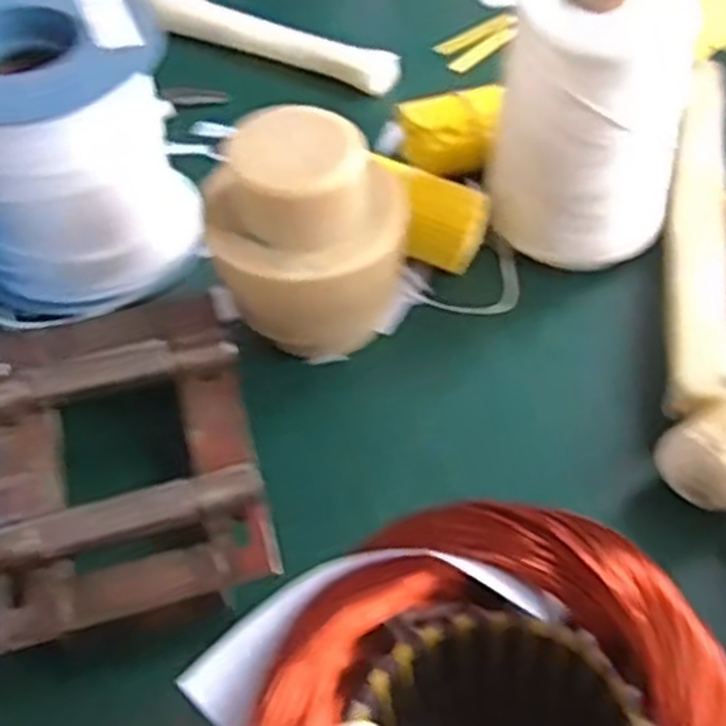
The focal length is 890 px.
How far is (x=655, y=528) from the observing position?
18.30 inches

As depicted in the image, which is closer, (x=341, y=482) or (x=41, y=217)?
(x=341, y=482)

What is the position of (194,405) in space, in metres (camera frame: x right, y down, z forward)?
(-0.091, 0.025, 0.503)

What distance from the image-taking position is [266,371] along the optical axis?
1.786 ft

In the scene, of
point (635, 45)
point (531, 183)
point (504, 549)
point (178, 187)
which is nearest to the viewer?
point (504, 549)

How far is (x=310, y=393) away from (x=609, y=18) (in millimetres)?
270

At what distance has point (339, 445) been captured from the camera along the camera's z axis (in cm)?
52.3

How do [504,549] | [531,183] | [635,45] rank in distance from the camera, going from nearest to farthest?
[504,549]
[635,45]
[531,183]

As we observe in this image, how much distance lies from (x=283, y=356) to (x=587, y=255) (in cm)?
20.9

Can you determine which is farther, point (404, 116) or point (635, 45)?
point (404, 116)

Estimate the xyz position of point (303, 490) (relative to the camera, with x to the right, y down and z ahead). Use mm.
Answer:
(-32, 72, 500)

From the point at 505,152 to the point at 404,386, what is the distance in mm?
162

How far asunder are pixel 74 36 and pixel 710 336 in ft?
1.340

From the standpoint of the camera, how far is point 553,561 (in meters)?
0.258

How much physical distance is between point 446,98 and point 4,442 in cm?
37.1

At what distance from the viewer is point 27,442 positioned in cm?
50.1

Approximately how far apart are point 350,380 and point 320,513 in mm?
95

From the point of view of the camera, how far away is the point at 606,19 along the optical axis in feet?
1.614

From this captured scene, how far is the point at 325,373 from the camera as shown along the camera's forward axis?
1.813ft

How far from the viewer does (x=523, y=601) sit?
0.255m

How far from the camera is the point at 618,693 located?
10.45 inches

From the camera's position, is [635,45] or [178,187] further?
[178,187]

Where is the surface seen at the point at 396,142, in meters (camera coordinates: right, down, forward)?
(0.027, -0.157, 0.661)
